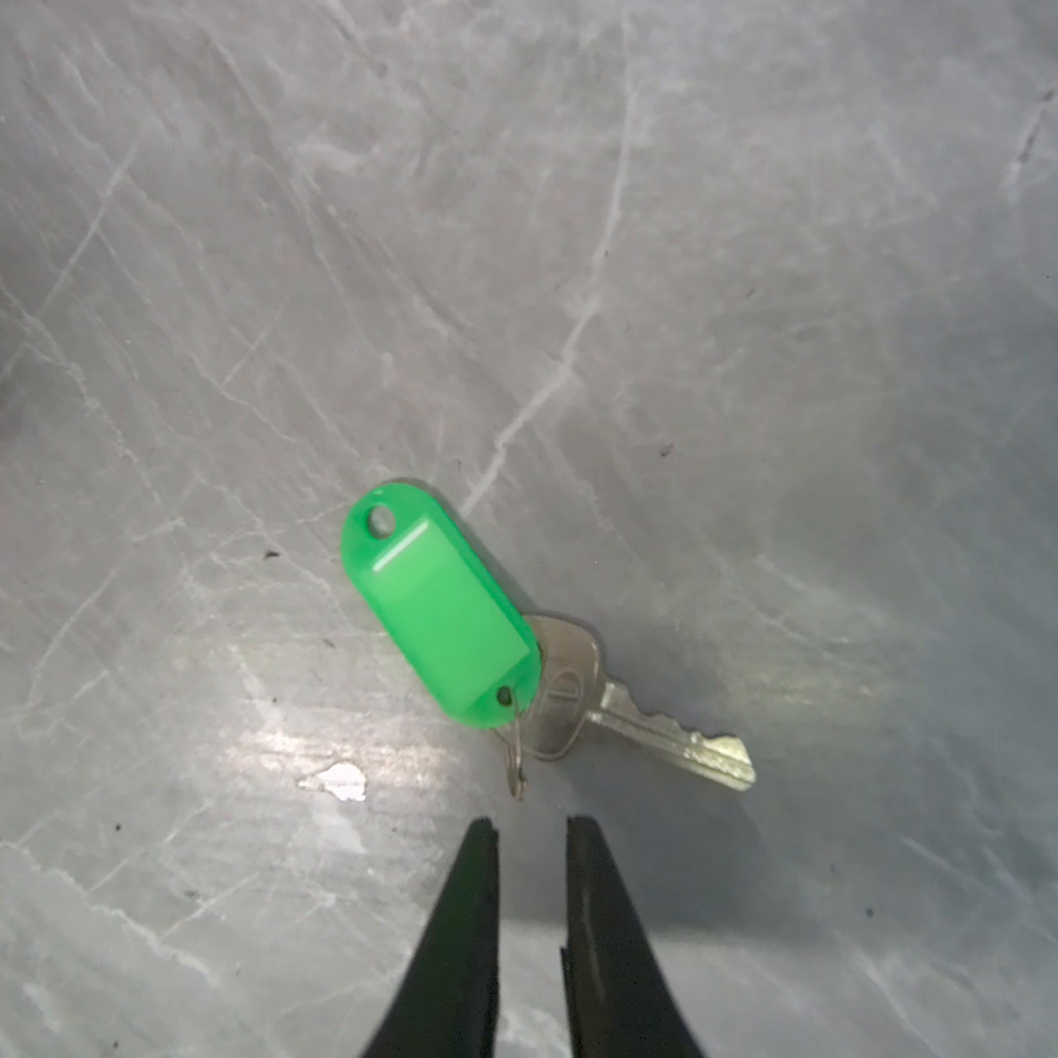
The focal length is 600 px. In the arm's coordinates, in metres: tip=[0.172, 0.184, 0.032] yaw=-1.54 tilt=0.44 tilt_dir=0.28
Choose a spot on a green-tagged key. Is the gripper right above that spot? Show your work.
Green-tagged key: at (447, 614)
Going straight down, the gripper lands at: (537, 778)
Offset right in the image ≈ -0.016 m
Offset up in the image ≈ 0.031 m
Image right, in the arm's axes = (cos(yaw), sin(yaw)) = (cos(-1.54), sin(-1.54)) = (0.031, -1.000)
Image up, in the arm's axes = (-sin(yaw), cos(yaw)) = (1.000, 0.031)
Move = offset right × image right + offset up × image up = -0.016 × (0.031, -1.000) + 0.031 × (1.000, 0.031) = (0.031, 0.017) m
Target = tip + move = (0.172, 0.184) + (0.031, 0.017) = (0.203, 0.201) m
Length of the move = √(0.031² + 0.017²) = 0.035 m
Lined up (within 0.02 m)? 0.035 ≥ 0.02, so no
